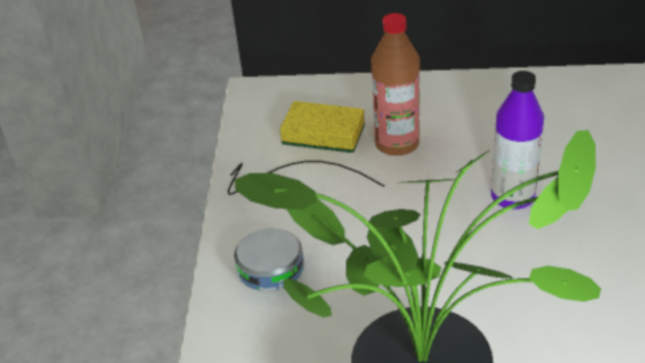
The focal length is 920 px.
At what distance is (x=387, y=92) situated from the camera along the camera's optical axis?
1266 millimetres

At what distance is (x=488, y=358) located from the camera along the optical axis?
88.5 centimetres

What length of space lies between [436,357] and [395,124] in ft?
1.57

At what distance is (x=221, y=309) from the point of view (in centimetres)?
113.1

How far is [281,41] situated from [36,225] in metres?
1.17

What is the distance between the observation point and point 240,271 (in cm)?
114.5

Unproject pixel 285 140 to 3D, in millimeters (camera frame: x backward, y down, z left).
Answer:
(-1364, -60, 54)

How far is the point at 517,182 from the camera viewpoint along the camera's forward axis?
119.9 cm

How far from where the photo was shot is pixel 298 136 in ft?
4.43

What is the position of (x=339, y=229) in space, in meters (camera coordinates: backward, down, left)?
(-0.898, 0.046, -0.017)

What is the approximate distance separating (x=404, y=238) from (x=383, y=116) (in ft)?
1.59

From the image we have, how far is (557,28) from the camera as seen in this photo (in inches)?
65.17

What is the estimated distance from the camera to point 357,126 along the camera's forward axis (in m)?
1.34
